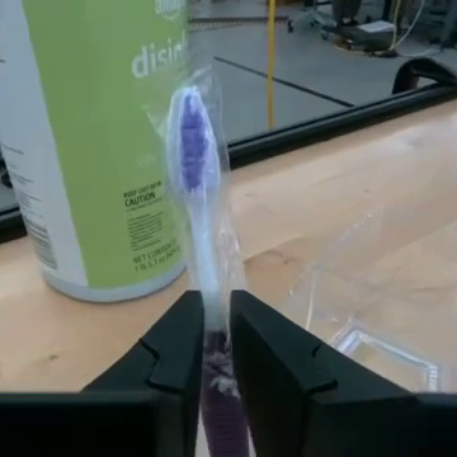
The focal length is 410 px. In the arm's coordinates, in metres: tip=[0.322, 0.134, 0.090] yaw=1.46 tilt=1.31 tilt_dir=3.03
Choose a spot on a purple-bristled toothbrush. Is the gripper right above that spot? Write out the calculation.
Purple-bristled toothbrush: at (197, 203)
Going straight down, the gripper lands at: (212, 304)
Gap right in the image ≈ -0.004 m
Gap up in the image ≈ 0.010 m
Image right, in the arm's axes = (cos(yaw), sin(yaw)) = (cos(1.46), sin(1.46)) = (0.111, 0.994)
Image up, in the arm's axes = (-sin(yaw), cos(yaw)) = (-0.994, 0.111)
Move = gap right × image right + gap up × image up = -0.004 × (0.111, 0.994) + 0.010 × (-0.994, 0.111) = (-0.010, -0.003) m
New position = tip + move = (0.322, 0.134) + (-0.010, -0.003) = (0.312, 0.131) m
Distance to move = √((-0.010)² + (-0.003)²) = 0.010 m
Lined up (within 0.02 m)? 0.010 < 0.02, so yes
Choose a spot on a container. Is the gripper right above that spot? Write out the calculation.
Container: at (88, 127)
Going straight down, the gripper lands at: (212, 304)
Gap right in the image ≈ -0.049 m
Gap up in the image ≈ 0.100 m
Image right, in the arm's axes = (cos(yaw), sin(yaw)) = (cos(1.46), sin(1.46)) = (0.111, 0.994)
Image up, in the arm's axes = (-sin(yaw), cos(yaw)) = (-0.994, 0.111)
Move = gap right × image right + gap up × image up = -0.049 × (0.111, 0.994) + 0.100 × (-0.994, 0.111) = (-0.105, -0.038) m
New position = tip + move = (0.322, 0.134) + (-0.105, -0.038) = (0.217, 0.096) m
Distance to move = √((-0.105)² + (-0.038)²) = 0.112 m
Lined up (within 0.02 m)? 0.112 ≥ 0.02, so no
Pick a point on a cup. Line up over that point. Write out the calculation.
Cup: at (432, 298)
Going straight down, the gripper lands at: (212, 304)
Gap right in the image ≈ 0.141 m
Gap up in the image ≈ 0.097 m
Image right, in the arm's axes = (cos(yaw), sin(yaw)) = (cos(1.46), sin(1.46)) = (0.111, 0.994)
Image up, in the arm's axes = (-sin(yaw), cos(yaw)) = (-0.994, 0.111)
Move = gap right × image right + gap up × image up = 0.141 × (0.111, 0.994) + 0.097 × (-0.994, 0.111) = (-0.081, 0.151) m
New position = tip + move = (0.322, 0.134) + (-0.081, 0.151) = (0.241, 0.285) m
Distance to move = √((-0.081)² + 0.151²) = 0.171 m
Lined up before moving (within 0.02 m)? 0.171 ≥ 0.02, so no
